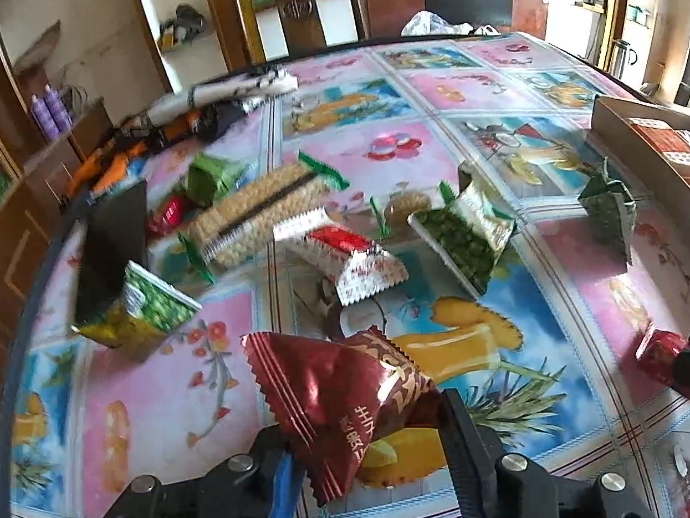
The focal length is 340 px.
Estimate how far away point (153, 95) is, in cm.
106.4
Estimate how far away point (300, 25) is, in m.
0.753
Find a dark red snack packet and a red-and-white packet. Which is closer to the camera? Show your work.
Dark red snack packet: pixel (325, 394), depth ≈ 8.5 cm
Red-and-white packet: pixel (356, 263), depth ≈ 16.2 cm
Comparison: 8.5 < 16.2
Closer to the camera: dark red snack packet
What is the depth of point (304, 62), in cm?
43.5
